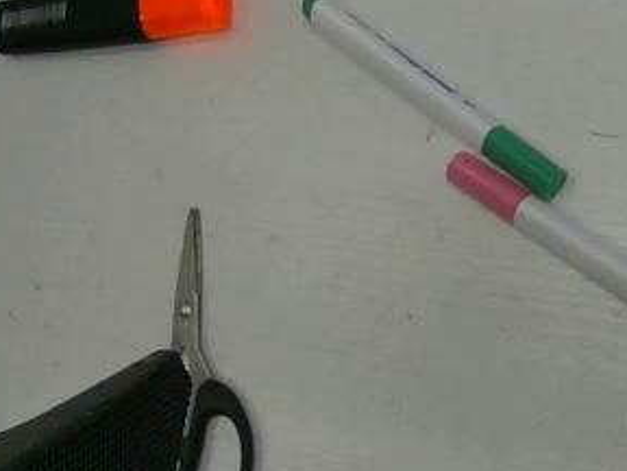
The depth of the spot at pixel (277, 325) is 13 in.
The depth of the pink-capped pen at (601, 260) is 11 in.
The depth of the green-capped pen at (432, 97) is 12 in.
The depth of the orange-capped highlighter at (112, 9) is 14 in.
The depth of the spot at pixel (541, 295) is 11 in.
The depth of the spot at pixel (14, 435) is 4 in.
